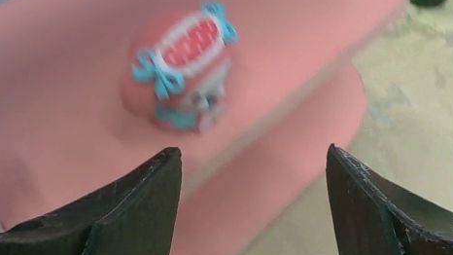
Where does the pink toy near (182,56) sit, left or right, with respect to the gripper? Left
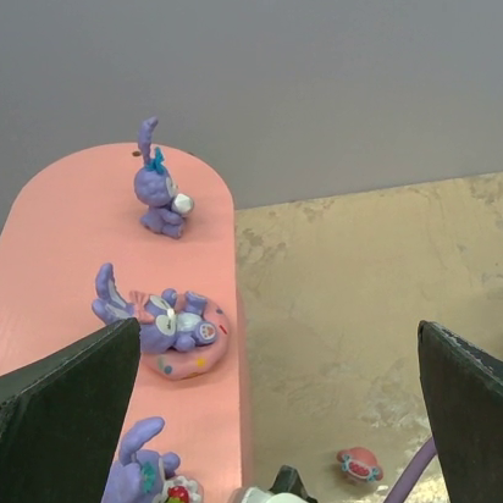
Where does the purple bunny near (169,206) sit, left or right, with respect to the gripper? Left
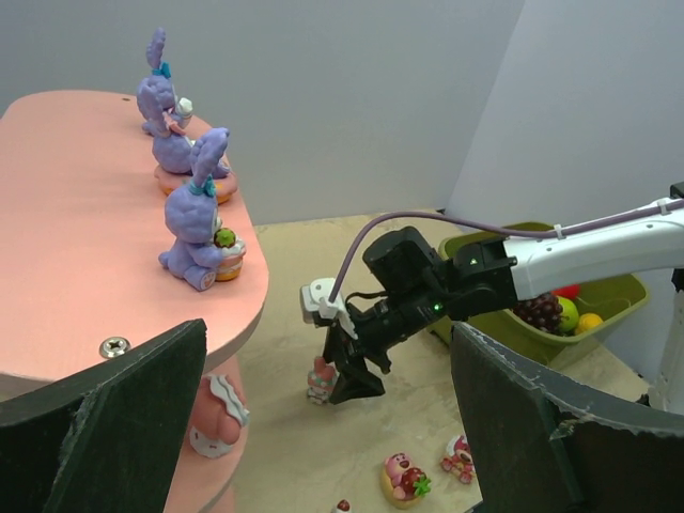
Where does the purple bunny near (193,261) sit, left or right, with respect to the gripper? Left
